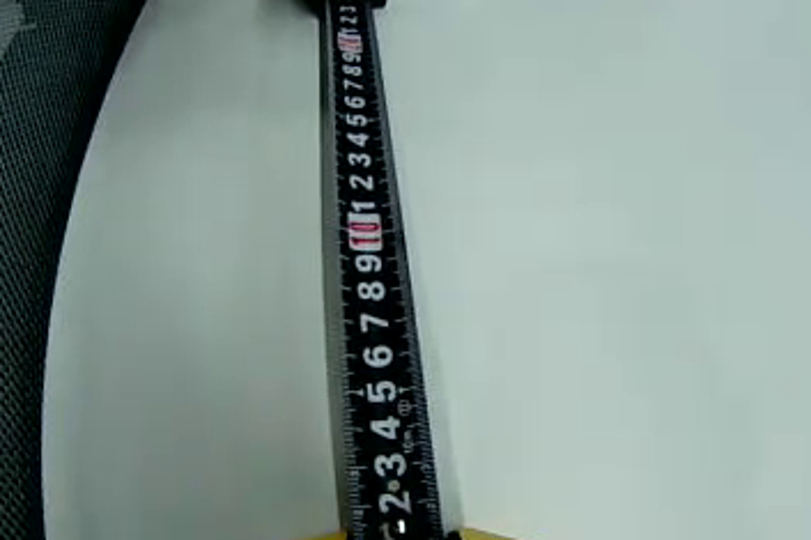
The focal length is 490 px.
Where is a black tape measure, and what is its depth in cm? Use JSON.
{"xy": [396, 531], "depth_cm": 11.3}
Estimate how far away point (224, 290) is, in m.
0.157
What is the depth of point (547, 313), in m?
0.151
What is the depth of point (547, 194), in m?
0.167
